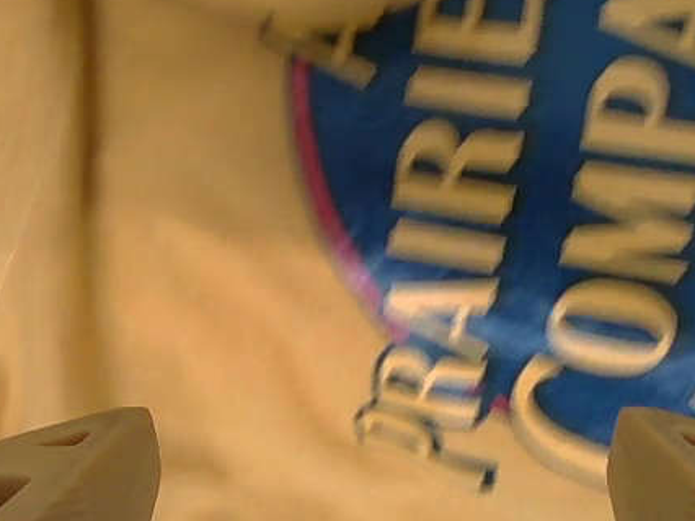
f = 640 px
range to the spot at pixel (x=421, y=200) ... 5.0 inches
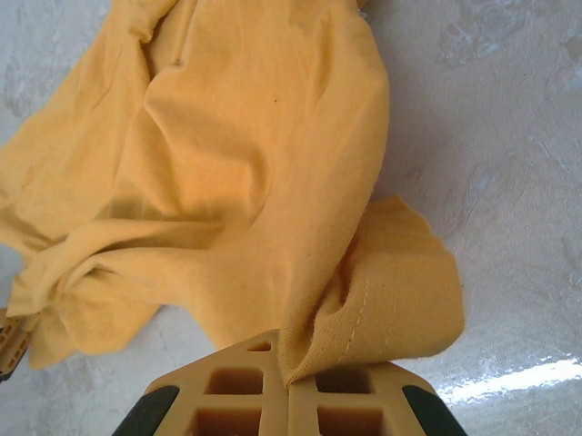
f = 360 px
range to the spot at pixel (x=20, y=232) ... 16.7 inches
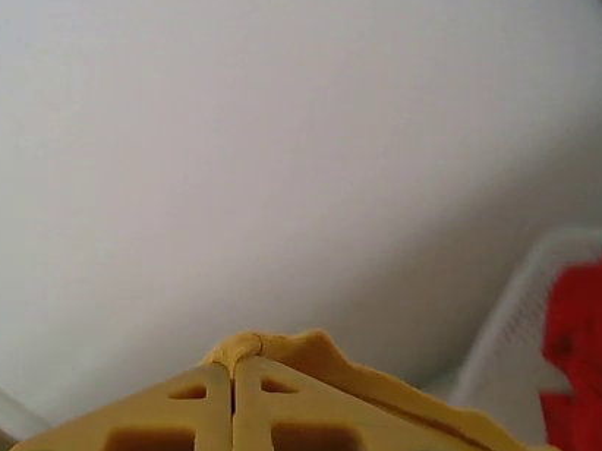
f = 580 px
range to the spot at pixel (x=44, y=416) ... 33.6 inches
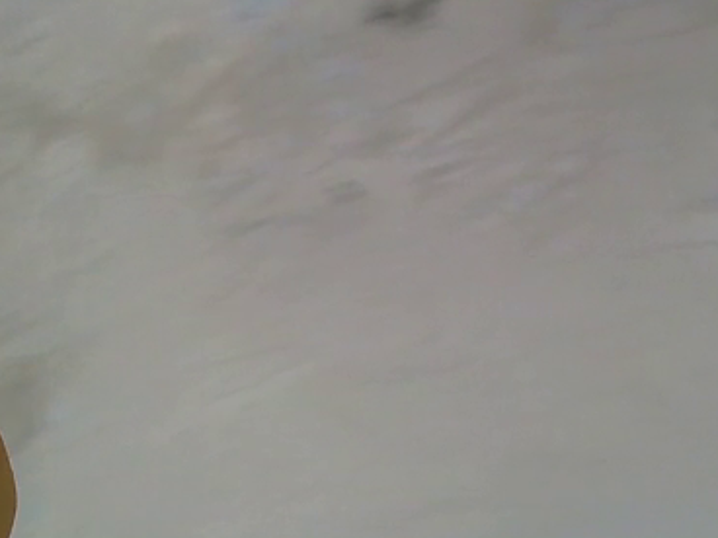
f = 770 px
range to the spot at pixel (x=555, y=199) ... 10.0 inches
